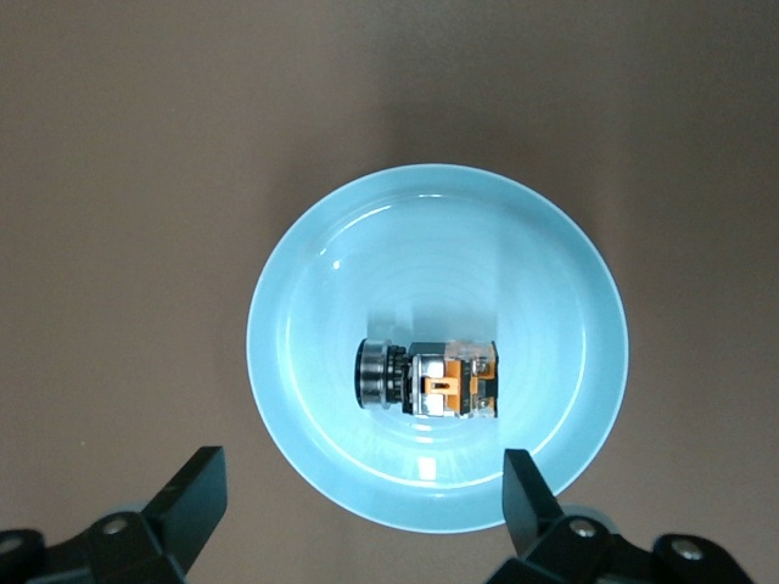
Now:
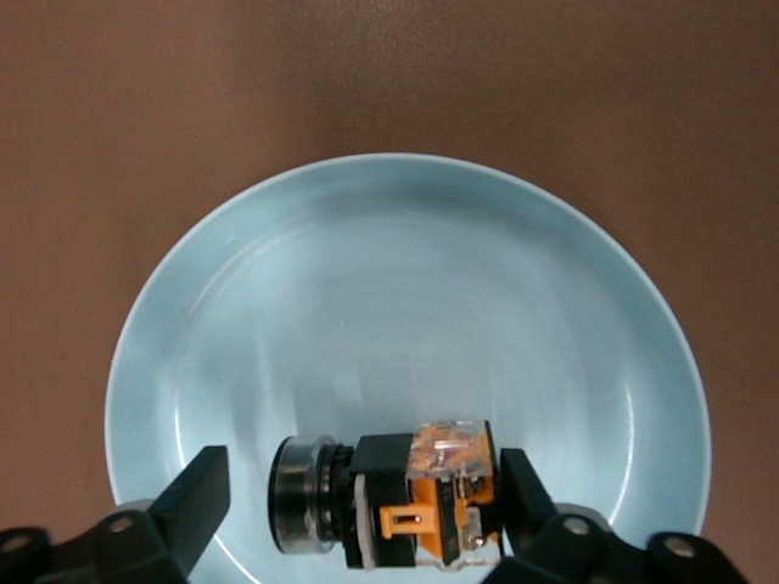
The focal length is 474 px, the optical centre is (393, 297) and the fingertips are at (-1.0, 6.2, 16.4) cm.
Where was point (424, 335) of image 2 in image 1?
[456, 282]
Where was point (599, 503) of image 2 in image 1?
[560, 401]
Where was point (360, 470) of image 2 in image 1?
[415, 355]
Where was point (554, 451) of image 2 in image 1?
[534, 364]
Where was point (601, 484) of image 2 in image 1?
[562, 390]
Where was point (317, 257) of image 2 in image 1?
[390, 226]
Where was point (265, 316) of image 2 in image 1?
[354, 262]
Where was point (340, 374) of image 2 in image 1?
[399, 303]
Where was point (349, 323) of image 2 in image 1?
[408, 271]
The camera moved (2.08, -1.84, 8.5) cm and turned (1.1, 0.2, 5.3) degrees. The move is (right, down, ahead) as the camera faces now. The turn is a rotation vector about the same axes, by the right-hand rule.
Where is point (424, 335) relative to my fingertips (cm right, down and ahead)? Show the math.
In image 1: (456, 282)
Lens distortion: small
Without the rotation = (456, 282) rotated by (-1.1, -0.2, -5.3) degrees = (453, 285)
Parallax in y = 285 - 335 = -50 px
Pixels from centre = 285 - 297 = -12 px
Depth = (focal length · move down - pixels from centre · move ahead) / parallax = (474 · (-1.84) - (-12) · 8.5) / (-50) = (-872.16 - (-102)) / (-50) = -770.16 / (-50) = 15.4 cm
Right of the camera = (x - centre x) · depth / focal length = (424 - 393) · 15.4 / 474 = 1.0 cm
Down from the camera = (y - centre y) · depth / focal length = (335 - 297) · 15.4 / 474 = 1.2 cm
Offset = (right, down, depth) - fingertips = (1.0, 1.2, 15.4) - (-1.0, 6.2, 16.4) = (2.0, -5.0, -1.0) cm
Would closing now pinch that exact spot? no
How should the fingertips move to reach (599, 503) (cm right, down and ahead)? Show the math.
In image 1: (560, 401)
Lens distortion: small
Without the rotation = (560, 401) rotated by (-1.1, -0.2, -5.3) degrees = (568, 395)
Parallax in y = 395 - 503 = -108 px
Pixels from centre = 395 - 297 = 98 px
Depth = (focal length · move down - pixels from centre · move ahead) / parallax = (474 · (-1.84) - 98 · 8.5) / (-108) = (-872.16 - 833) / (-108) = -1705.16 / (-108) = 15.8 cm
Right of the camera = (x - centre x) · depth / focal length = (599 - 393) · 15.8 / 474 = 6.9 cm
Down from the camera = (y - centre y) · depth / focal length = (503 - 297) · 15.8 / 474 = 6.9 cm
Offset = (right, down, depth) - fingertips = (6.9, 6.9, 15.8) - (-1.0, 6.2, 16.4) = (7.9, 0.7, -0.6) cm
Would closing now pinch that exact spot? no
